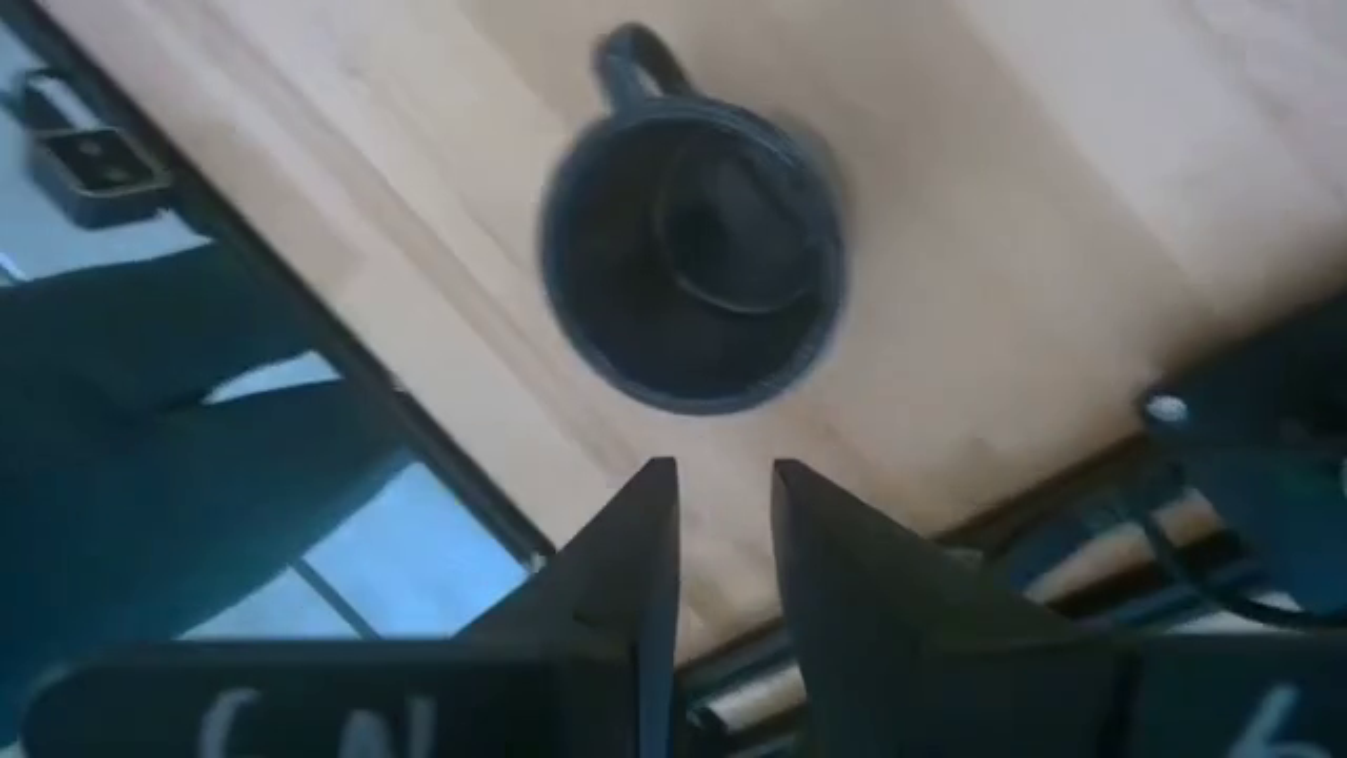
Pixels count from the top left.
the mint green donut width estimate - mint green donut not visible
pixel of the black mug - x=695, y=257
